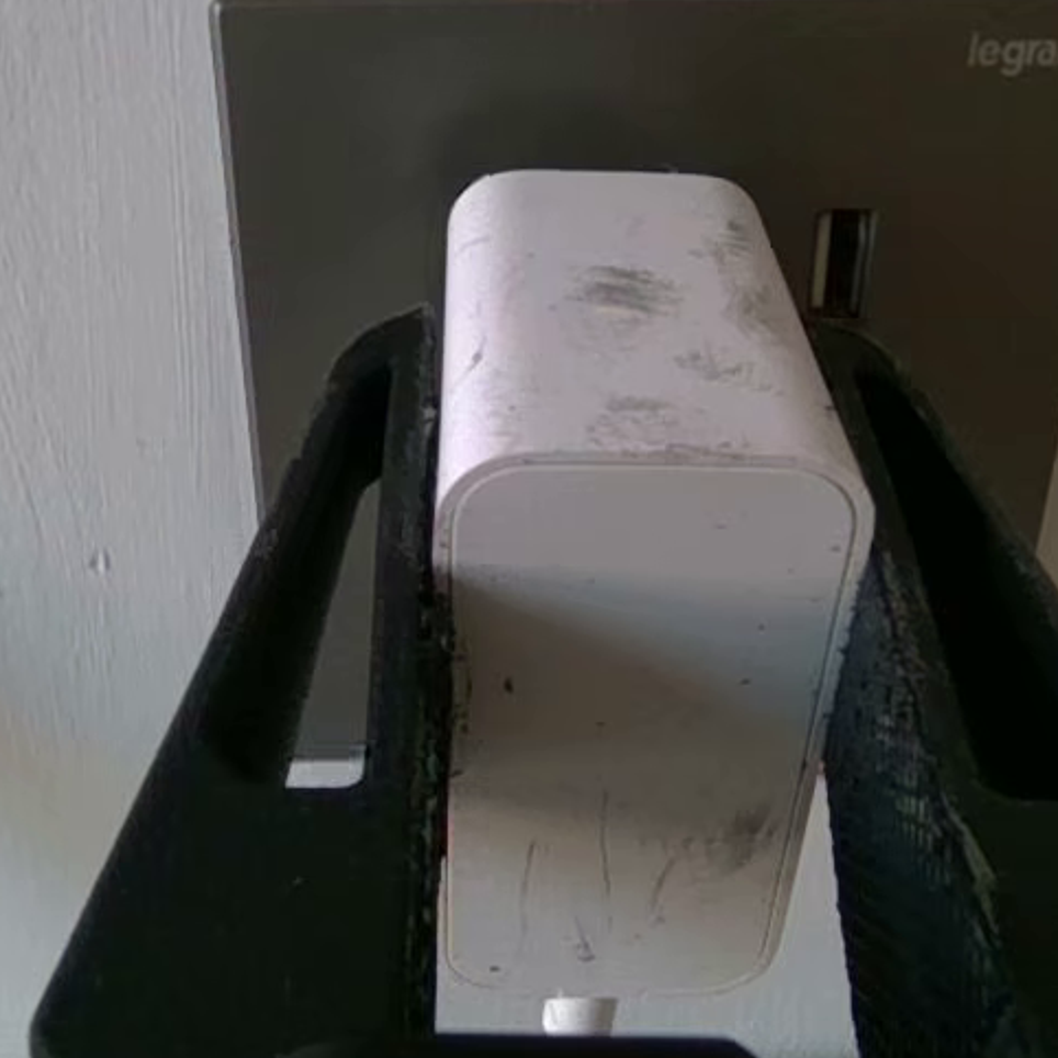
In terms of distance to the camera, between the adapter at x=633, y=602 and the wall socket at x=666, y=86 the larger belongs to the wall socket.
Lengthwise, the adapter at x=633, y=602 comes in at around 7.0 centimetres.
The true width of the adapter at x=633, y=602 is 2.9 centimetres.
